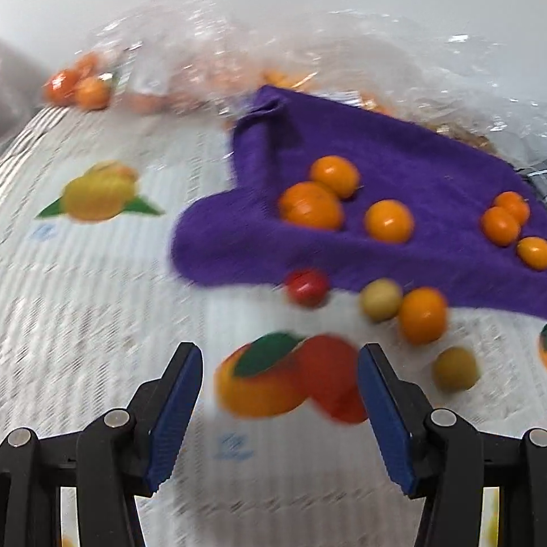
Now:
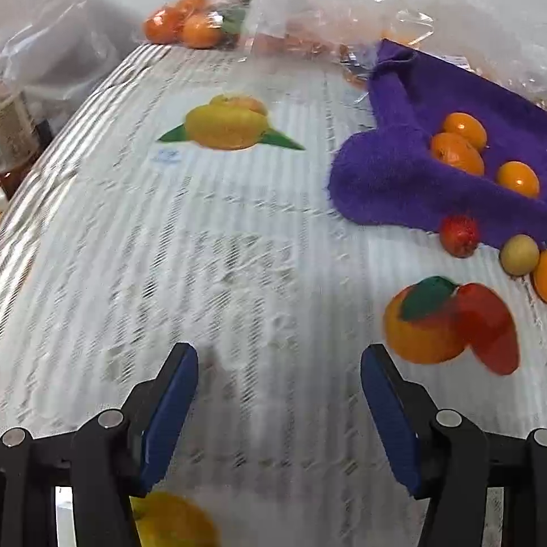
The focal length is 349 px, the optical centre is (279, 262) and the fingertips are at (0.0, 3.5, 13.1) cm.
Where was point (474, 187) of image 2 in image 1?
[316, 242]
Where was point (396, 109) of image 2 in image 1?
[246, 167]
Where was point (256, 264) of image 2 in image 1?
[105, 331]
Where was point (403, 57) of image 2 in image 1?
[268, 107]
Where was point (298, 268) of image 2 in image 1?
[141, 333]
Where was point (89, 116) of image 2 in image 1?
out of view
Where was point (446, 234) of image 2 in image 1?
[290, 289]
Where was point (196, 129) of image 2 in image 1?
[70, 202]
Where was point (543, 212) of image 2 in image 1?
[403, 255]
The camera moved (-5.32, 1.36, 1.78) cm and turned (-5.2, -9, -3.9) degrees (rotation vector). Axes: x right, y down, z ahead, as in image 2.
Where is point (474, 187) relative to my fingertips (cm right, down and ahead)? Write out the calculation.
Match in image 1: (316, 242)
Lens distortion: too large to triangulate
Estimated depth ≈ 16.0 cm
Right of the camera ≈ 10.2 cm
Down from the camera ≈ -3.9 cm
From the fingertips = (right, down, depth) - fingertips = (10.2, -3.9, 16.0) - (0.0, 3.5, 13.1) = (10.2, -7.4, 2.9) cm
Would the fingertips close on that exact spot? no
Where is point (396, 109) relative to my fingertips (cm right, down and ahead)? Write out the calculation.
Match in image 1: (246, 167)
Lens distortion: too large to triangulate
Estimated depth ≈ 19.4 cm
Right of the camera ≈ 7.2 cm
Down from the camera ≈ -9.5 cm
From the fingertips = (right, down, depth) - fingertips = (7.2, -9.5, 19.4) - (0.0, 3.5, 13.1) = (7.2, -13.0, 6.3) cm
Would the fingertips close on that exact spot? no
